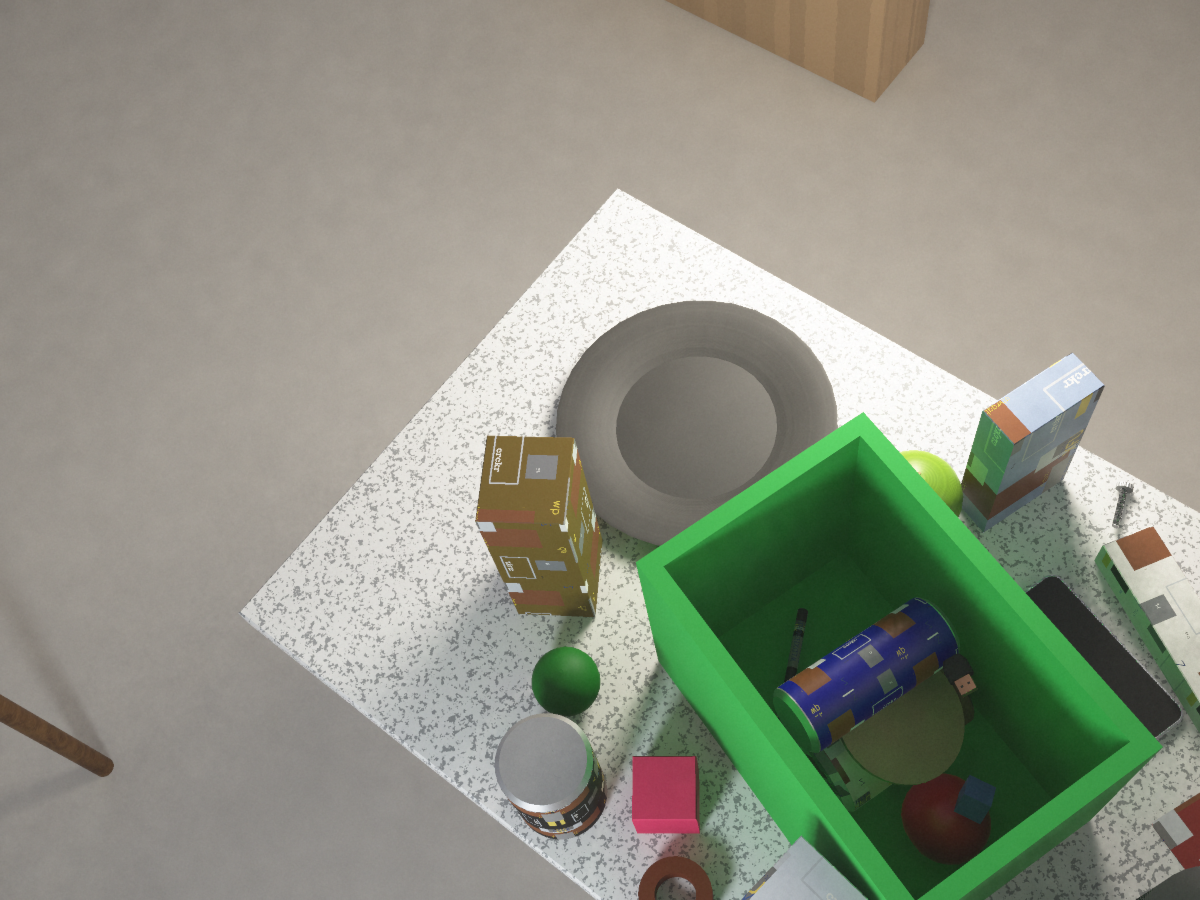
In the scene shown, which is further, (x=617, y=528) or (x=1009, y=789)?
(x=617, y=528)

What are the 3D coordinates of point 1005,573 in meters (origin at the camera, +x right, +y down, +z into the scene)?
(0.274, 0.084, 0.929)

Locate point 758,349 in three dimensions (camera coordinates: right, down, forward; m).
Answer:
(0.147, -0.093, 1.270)

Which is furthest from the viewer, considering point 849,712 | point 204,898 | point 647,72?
point 647,72

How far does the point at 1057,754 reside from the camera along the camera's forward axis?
100.1 cm

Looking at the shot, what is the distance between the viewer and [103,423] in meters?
2.243

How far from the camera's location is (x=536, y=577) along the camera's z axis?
1.106 meters

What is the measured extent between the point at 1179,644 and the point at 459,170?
1.625 m

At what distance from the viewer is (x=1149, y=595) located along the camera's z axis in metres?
1.101

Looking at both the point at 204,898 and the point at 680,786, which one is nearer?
the point at 680,786

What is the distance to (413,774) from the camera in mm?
1924

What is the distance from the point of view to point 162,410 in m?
2.242

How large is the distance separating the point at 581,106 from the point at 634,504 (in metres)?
1.388

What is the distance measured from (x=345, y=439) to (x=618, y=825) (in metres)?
1.202

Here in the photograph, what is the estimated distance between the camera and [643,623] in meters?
1.173

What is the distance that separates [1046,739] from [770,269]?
4.375 feet

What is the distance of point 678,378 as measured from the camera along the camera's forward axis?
1.273 meters

